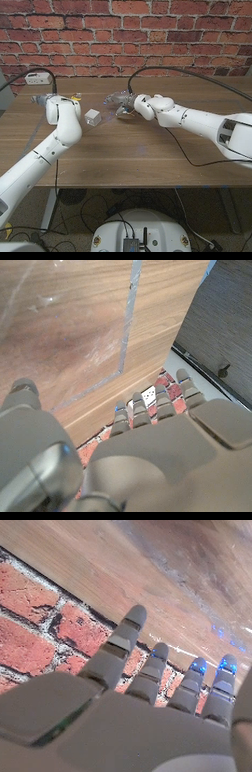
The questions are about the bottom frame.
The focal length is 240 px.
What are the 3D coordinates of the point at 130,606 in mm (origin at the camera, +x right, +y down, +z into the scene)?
(10, -53, 363)

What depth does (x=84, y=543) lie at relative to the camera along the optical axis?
0.26 m

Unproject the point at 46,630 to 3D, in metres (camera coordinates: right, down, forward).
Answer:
(-0.120, -0.023, 0.448)

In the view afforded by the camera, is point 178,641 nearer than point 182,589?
No

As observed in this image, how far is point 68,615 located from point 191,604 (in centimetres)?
26.3

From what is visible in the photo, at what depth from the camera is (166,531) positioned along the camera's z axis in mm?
175

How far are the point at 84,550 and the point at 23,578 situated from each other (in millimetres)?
184

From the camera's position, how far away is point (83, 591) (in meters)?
0.41

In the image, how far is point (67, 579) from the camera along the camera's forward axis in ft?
1.31

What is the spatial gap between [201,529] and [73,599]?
0.34 m

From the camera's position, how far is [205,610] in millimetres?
253

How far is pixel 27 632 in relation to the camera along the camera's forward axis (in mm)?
435

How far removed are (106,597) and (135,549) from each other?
0.16 metres

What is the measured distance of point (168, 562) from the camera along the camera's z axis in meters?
0.21

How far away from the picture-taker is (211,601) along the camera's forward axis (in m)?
0.23

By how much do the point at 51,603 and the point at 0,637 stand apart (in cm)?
8.4

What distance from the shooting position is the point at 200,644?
35.8 centimetres

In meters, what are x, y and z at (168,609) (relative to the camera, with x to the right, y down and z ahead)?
(0.055, -0.043, 0.304)

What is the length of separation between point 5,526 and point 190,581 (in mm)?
235
